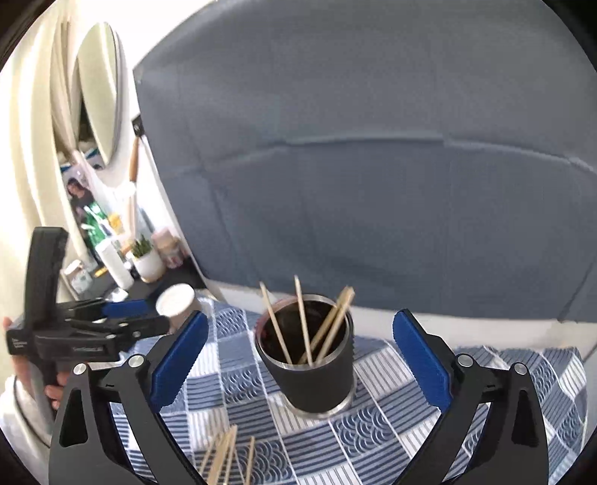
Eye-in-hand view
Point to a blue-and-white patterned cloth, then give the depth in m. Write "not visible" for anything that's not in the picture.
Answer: (x=373, y=429), 0.23 m
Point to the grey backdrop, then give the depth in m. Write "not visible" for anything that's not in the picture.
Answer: (x=373, y=147), 0.26 m
